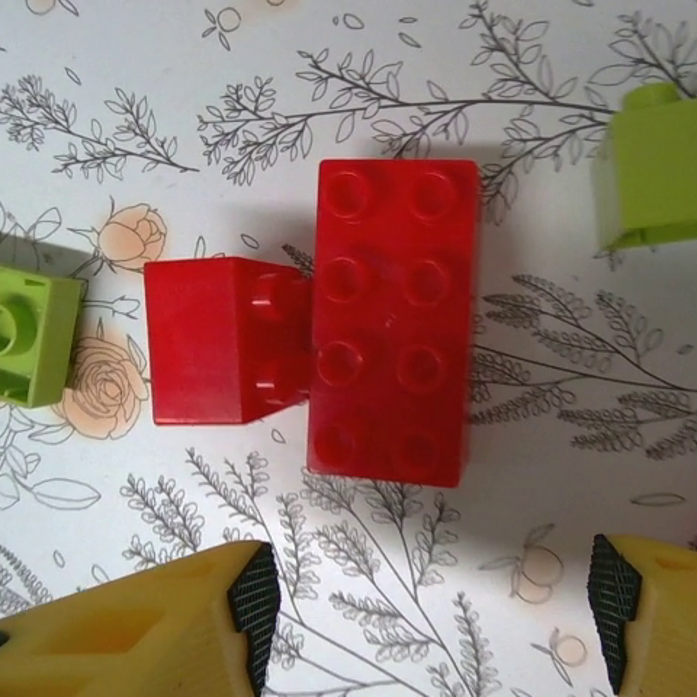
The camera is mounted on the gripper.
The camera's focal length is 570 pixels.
Query: Asked to hand over the left-hand one of the two as seen in the picture, which would you give, the red lego seen at column 398, row 218 or the longer lime brick seen at column 18, row 318?
Result: the longer lime brick
Query: With the origin at the red lego seen at column 398, row 218 and x increasing to the right in the image, is the longer lime brick seen at column 18, row 318's x coordinate negative or positive?
Result: negative
